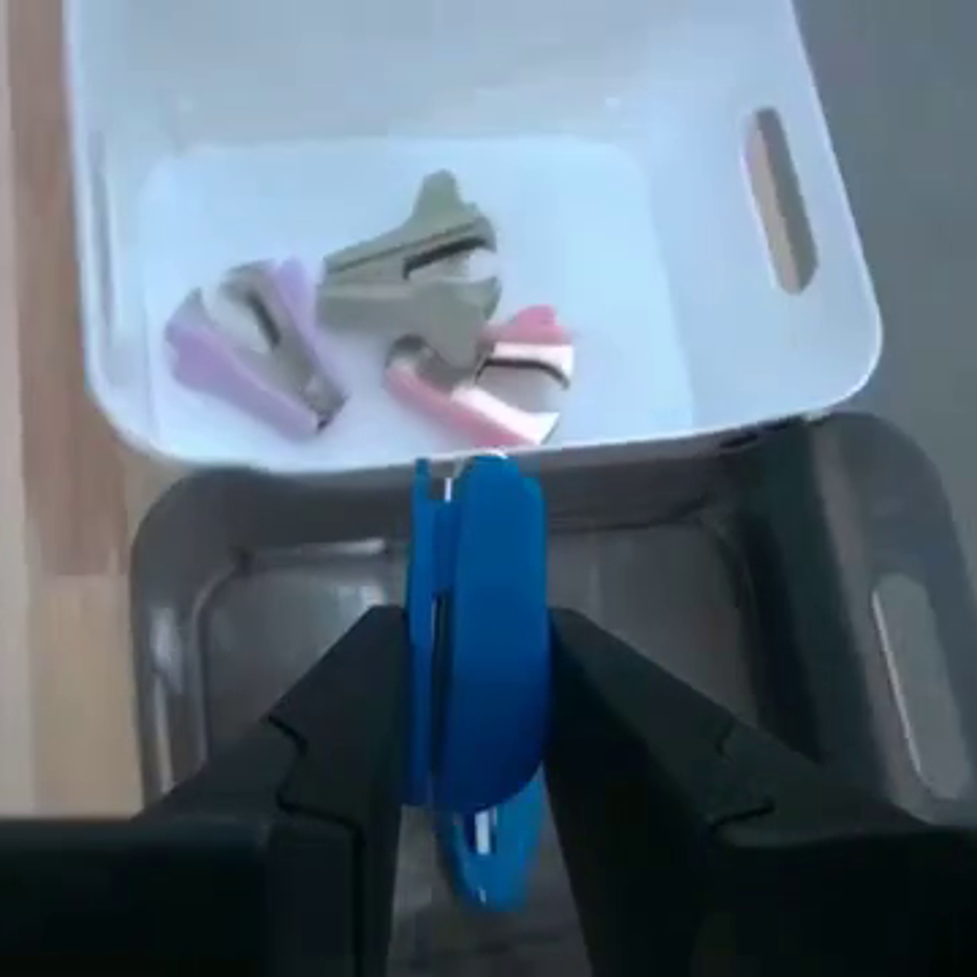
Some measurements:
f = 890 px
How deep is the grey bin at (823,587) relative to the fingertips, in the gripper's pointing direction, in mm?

Around 144mm.

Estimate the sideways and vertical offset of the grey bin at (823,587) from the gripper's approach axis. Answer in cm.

Right: 12.0cm; down: 6.5cm.

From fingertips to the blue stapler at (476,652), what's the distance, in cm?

Around 1.5cm.

